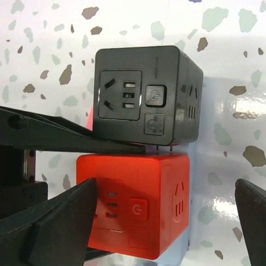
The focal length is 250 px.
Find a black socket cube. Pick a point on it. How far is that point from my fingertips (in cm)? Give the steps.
Where the fingertips would meet: at (166, 185), depth ≈ 14.9 cm
Black socket cube: at (142, 94), depth ≈ 15.2 cm
Forward = object depth - fingertip depth = 15.2 - 14.9 = 0.3 cm
Right of the fingertips ≈ -1.5 cm
Down from the fingertips ≈ -5.5 cm
Total distance = sqrt(forward^2 + right^2 + down^2) = sqrt(0.3^2 + (-1.5)^2 + (-5.5)^2) = 5.7 cm
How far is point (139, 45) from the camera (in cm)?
24.1
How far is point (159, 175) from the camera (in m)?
0.139
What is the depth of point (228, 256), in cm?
23.3
